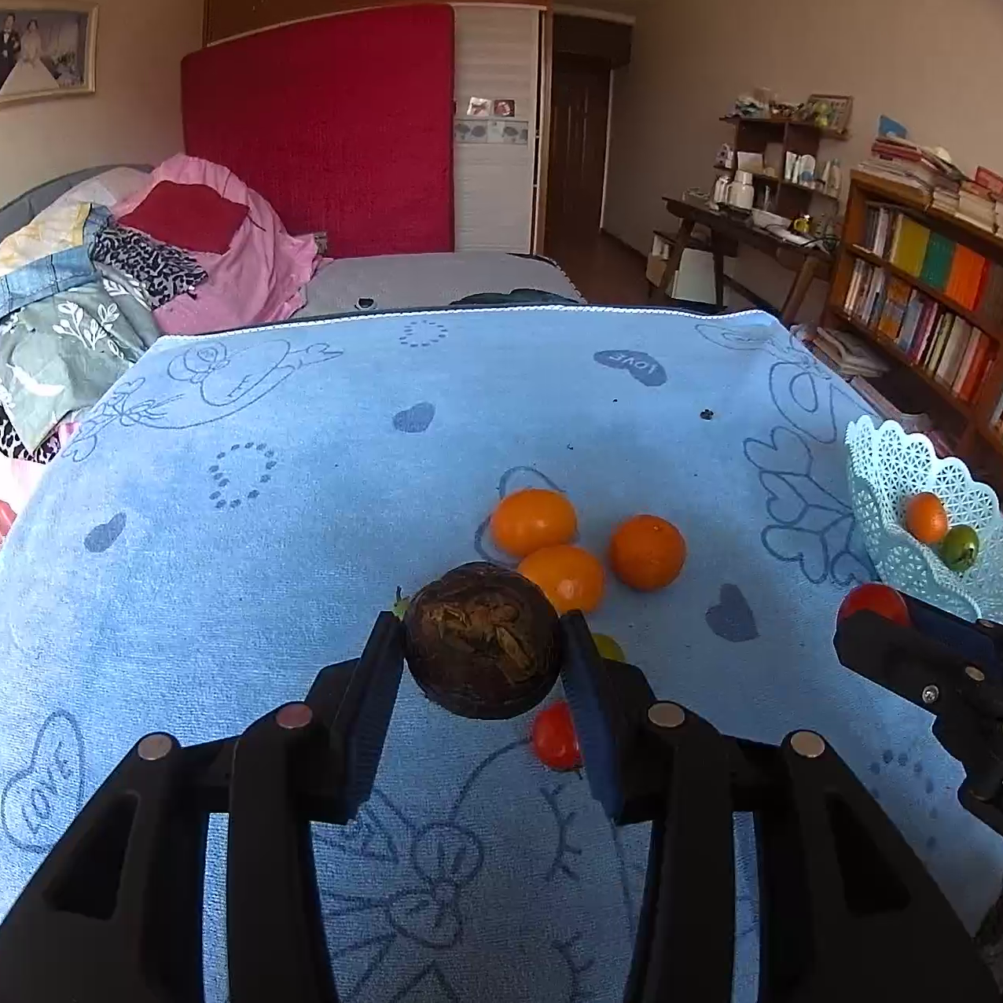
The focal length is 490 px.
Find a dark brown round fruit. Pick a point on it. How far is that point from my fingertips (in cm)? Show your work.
Where the fingertips would meet: pixel (479, 626), depth ≈ 13.1 cm
Dark brown round fruit: pixel (483, 646), depth ≈ 10.7 cm
Forward = object depth - fingertip depth = 10.7 - 13.1 = -2.4 cm
Right of the fingertips ≈ 0.1 cm
Down from the fingertips ≈ -0.1 cm
Distance = √(forward² + right² + down²) = √((-2.4)² + 0.1² + (-0.1)²) = 2.4 cm
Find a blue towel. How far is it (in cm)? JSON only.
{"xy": [229, 522], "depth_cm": 26.3}
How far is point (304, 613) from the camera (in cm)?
22.3
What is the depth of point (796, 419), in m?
0.37
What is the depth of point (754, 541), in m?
0.27
